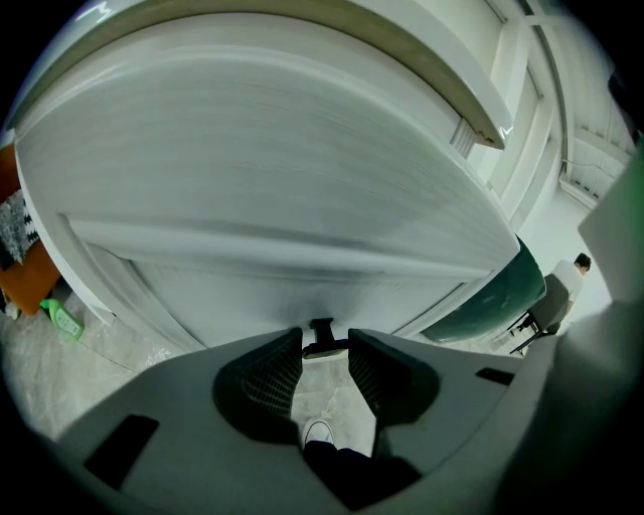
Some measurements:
Q1. Report the depth value at point [365, 160]. Round it. Answer in a sentence.
A1. The depth of point [365, 160] is 4 centimetres.

Q2. Point [311, 164] — depth? Round it. Answer in a sentence.
A2. Seen from the camera, point [311, 164] lies at a depth of 4 centimetres.

Q3. What is the distance between the camera and point [328, 151]? Round it. Answer in a sentence.
A3. Relative to the camera, point [328, 151] sits at a depth of 4 centimetres.

Q4. What depth would a depth sensor at the camera report for point [323, 151]? Round it. Answer in a sentence.
A4. Point [323, 151] is at a depth of 4 centimetres.

